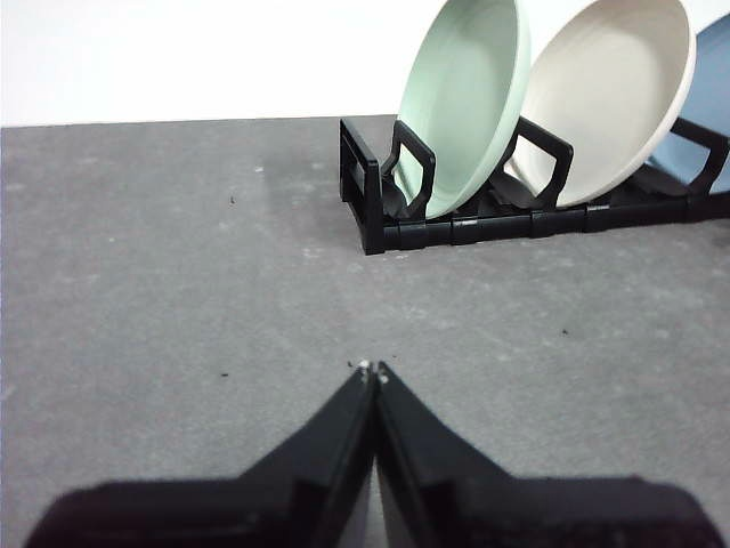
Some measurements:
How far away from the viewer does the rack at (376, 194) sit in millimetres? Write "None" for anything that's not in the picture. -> 398
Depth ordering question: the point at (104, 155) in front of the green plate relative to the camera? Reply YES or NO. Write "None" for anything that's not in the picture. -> NO
